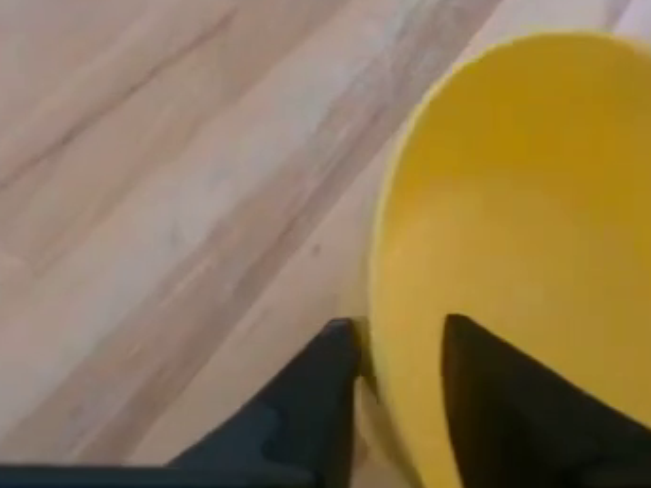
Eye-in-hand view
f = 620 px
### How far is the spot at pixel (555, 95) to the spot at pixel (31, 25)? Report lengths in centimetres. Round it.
about 14 centimeters

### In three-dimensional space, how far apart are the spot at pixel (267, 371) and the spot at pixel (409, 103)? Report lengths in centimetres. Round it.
about 9 centimeters

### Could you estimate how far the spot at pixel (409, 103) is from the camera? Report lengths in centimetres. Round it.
about 19 centimeters

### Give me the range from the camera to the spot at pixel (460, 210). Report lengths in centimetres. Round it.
about 14 centimeters

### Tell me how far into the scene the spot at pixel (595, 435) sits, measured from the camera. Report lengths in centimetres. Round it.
about 6 centimeters

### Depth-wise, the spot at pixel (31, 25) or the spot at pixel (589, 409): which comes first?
the spot at pixel (589, 409)

